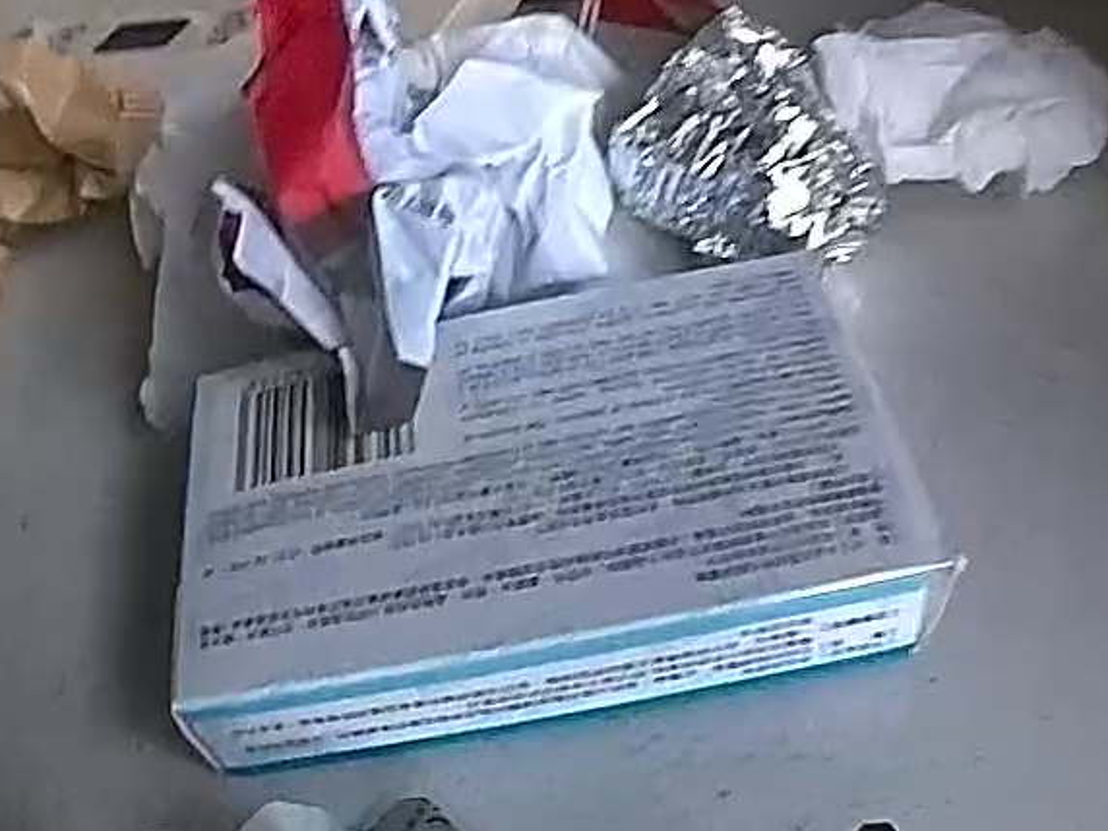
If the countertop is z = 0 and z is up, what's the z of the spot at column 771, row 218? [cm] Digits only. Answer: 2.5
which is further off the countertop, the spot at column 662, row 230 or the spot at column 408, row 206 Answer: spot at column 408, row 206
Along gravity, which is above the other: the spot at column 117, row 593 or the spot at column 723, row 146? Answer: spot at column 723, row 146
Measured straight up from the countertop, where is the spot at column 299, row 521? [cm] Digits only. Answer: 2.2
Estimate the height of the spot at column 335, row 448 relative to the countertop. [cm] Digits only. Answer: 2.2
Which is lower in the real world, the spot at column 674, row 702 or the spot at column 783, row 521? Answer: spot at column 674, row 702
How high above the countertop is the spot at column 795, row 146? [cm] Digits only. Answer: 3.2
